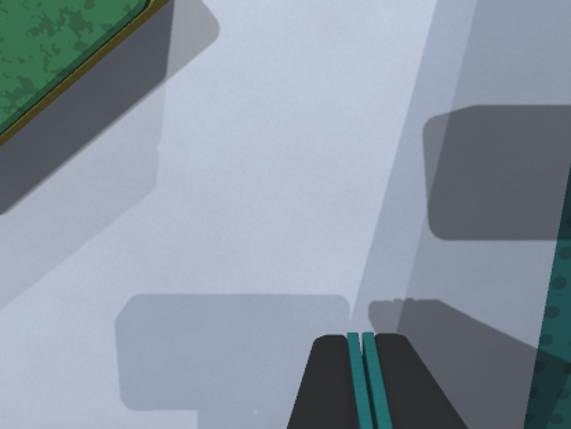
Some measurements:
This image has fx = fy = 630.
Query: please estimate depth for the spot at pixel 102,43
Give it in cm. Round it. Return JSON.
Result: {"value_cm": 11}
Query: Estimate the extra distance from the camera to the spot at pixel 414,266 compared with the spot at pixel 454,44. Give it in cm. Round it. Return JSON.
Result: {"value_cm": 2}
Query: At what distance from the camera does the spot at pixel 152,207 appear, in cm? Round it. Return JSON.
Result: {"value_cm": 15}
Query: Quick check: how far is the spot at pixel 134,33 from the spot at pixel 152,207, in cm? Round it. Return JSON.
Result: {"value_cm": 4}
